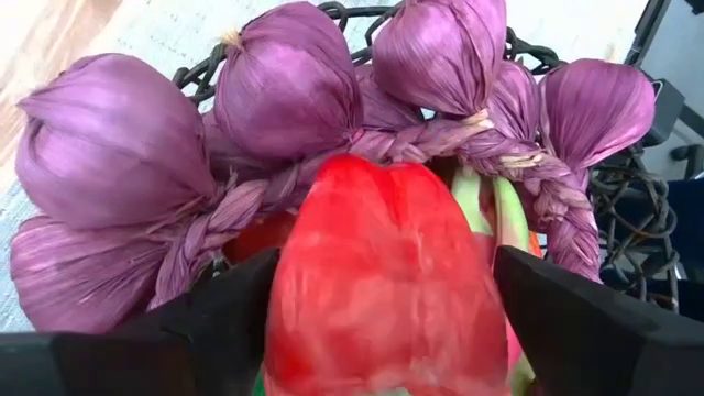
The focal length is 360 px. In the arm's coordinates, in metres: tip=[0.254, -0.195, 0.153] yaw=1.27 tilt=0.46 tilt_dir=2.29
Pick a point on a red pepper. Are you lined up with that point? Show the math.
Red pepper: pixel (384, 274)
Spot straight below the gripper: (388, 263)
Gap right in the image ≈ -0.008 m
Gap up in the image ≈ 0.000 m
Image right, in the arm's axes = (cos(yaw), sin(yaw)) = (cos(1.27), sin(1.27)) = (0.296, 0.955)
Image up, in the arm's axes = (-sin(yaw), cos(yaw)) = (-0.955, 0.296)
Move = gap right * image right + gap up * image up = -0.008 * (0.296, 0.955) + 0.000 * (-0.955, 0.296) = (-0.002, -0.008) m
New position = tip + move = (0.254, -0.195) + (-0.002, -0.008) = (0.252, -0.203) m
Length of the move = sqrt((-0.002)^2 + (-0.008)^2) = 0.008 m
Lined up (within 0.02 m)? 0.008 < 0.02, so yes
